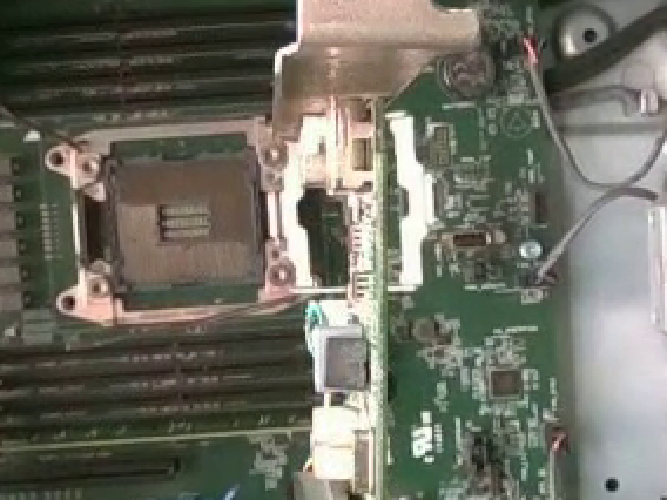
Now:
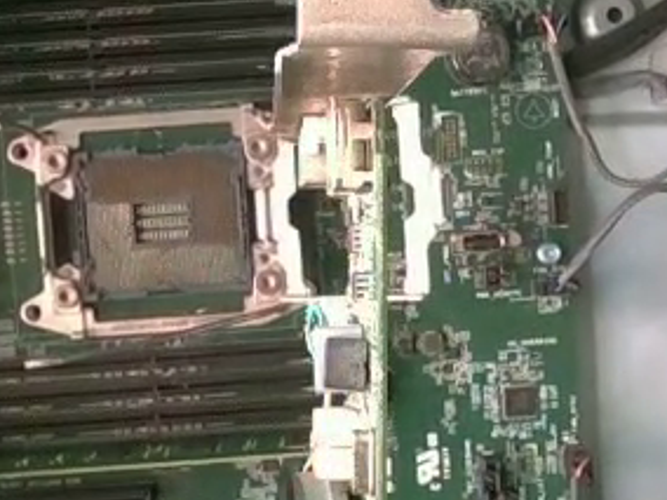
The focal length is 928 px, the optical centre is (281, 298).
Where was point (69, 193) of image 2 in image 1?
[101, 196]
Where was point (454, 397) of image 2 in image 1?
[445, 380]
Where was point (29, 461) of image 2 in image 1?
[66, 434]
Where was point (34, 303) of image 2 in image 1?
[69, 295]
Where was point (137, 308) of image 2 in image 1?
[162, 299]
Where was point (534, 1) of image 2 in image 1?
[517, 24]
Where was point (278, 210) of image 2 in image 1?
[287, 211]
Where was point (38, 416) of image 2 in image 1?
[72, 396]
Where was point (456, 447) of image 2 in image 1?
[448, 424]
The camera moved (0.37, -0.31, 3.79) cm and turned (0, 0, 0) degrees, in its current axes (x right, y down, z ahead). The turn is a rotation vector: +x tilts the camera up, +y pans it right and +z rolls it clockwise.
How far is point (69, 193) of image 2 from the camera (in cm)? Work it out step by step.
Same point in image 1: (101, 196)
Lens distortion: small
With the camera's turn undone = (101, 196) rotated by (0, 0, 0) degrees = (101, 196)
Disparity in x = 101 - 69 = 32 px
Pixels from centre = 101 - 281 = -180 px
Depth = (focal length · move right - pixels from centre · move ahead) / disparity = (928 · 0.37 - (-180) · 3.79) / 32 = (343.36 - (-682.2)) / 32 = 1025.56 / 32 = 32.0 cm
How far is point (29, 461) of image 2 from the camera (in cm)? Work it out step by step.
Same point in image 1: (66, 434)
Lens distortion: small
With the camera's turn undone = (66, 434) rotated by (0, 0, 0) degrees = (66, 434)
Disparity in x = 66 - 29 = 37 px
Pixels from centre = 66 - 281 = -215 px
Depth = (focal length · move right - pixels from centre · move ahead) / disparity = (928 · 0.37 - (-215) · 3.79) / 37 = (343.36 - (-814.85)) / 37 = 1158.21 / 37 = 31.3 cm
